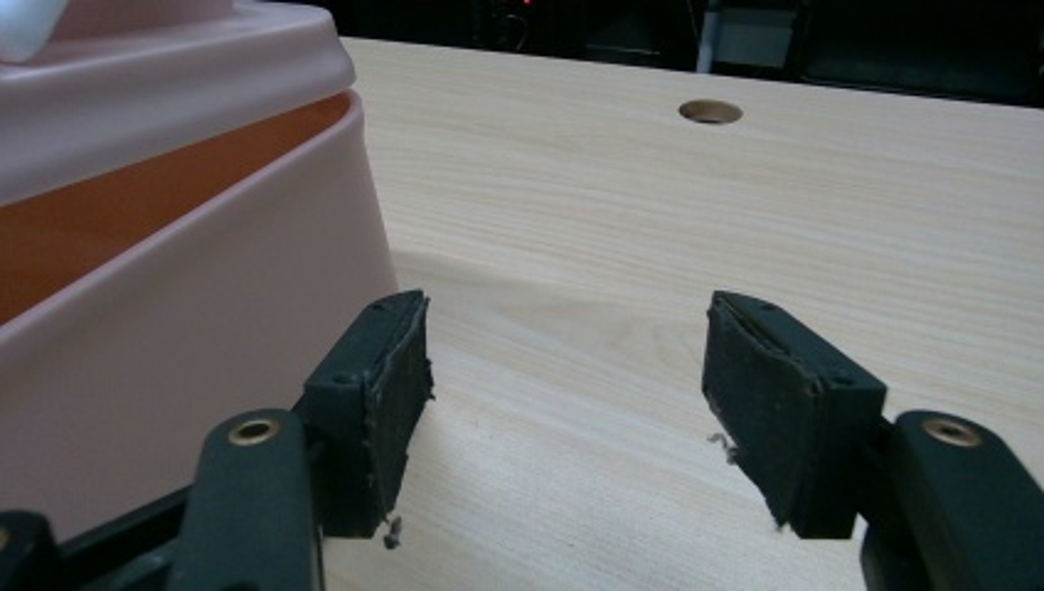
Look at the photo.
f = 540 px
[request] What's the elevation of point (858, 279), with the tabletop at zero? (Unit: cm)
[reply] Roughly 0.0 centimetres
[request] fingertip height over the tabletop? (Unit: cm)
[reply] Roughly 10.1 centimetres
